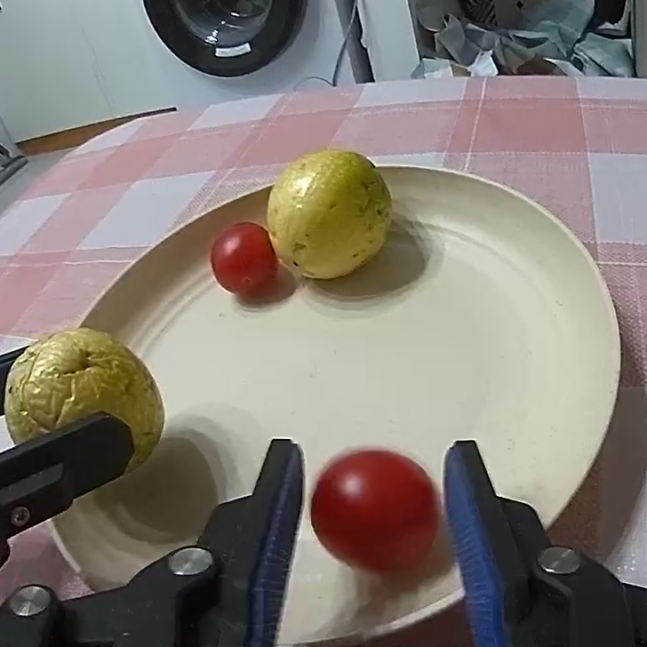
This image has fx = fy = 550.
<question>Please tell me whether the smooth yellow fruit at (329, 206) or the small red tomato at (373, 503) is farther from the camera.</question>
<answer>The smooth yellow fruit</answer>
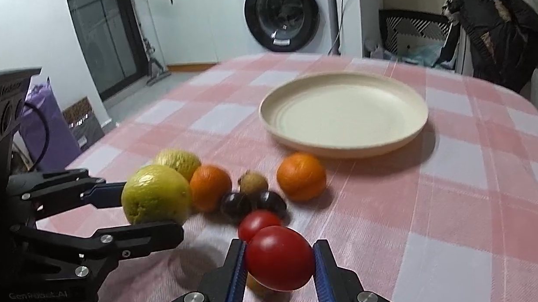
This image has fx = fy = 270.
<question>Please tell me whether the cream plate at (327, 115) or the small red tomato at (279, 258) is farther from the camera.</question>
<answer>The cream plate</answer>
